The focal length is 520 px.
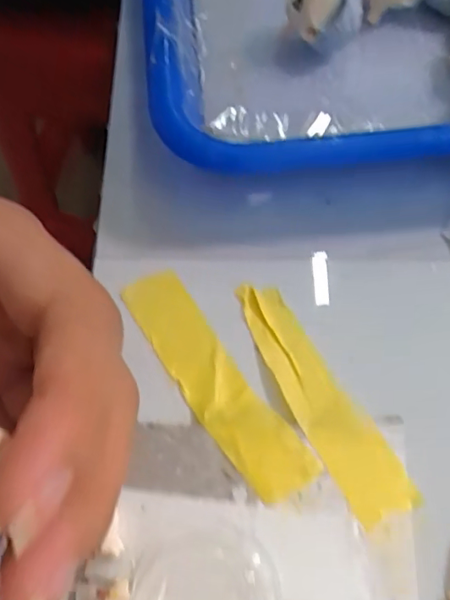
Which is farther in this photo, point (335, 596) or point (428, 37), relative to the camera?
point (428, 37)

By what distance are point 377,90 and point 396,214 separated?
5.4 centimetres

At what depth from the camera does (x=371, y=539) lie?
141mm

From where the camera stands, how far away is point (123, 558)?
5.33 inches

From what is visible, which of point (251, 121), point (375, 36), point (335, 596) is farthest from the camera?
point (375, 36)

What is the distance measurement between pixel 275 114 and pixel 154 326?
9.3 cm

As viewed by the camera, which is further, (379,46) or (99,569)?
(379,46)

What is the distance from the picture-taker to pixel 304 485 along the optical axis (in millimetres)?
145

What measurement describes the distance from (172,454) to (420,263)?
0.357 ft

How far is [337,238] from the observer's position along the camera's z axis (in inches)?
7.37

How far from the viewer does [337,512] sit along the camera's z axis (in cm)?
14.3

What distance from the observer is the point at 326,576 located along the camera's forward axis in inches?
5.32

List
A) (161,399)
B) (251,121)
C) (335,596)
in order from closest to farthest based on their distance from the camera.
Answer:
(335,596) → (161,399) → (251,121)

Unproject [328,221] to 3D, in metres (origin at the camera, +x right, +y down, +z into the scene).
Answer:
(0.037, -0.028, 0.187)

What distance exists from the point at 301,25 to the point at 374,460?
6.37 inches

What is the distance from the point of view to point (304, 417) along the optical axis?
0.15 metres

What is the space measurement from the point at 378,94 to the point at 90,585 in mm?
200

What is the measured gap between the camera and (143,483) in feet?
0.48

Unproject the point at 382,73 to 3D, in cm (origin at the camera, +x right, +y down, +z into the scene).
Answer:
(6.2, -8.9, 21.0)

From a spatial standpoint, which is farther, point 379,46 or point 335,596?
point 379,46

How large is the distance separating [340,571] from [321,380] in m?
0.05

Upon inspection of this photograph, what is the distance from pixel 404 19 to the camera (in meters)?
0.22

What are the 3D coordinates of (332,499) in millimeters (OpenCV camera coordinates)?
(31, 57, 144)
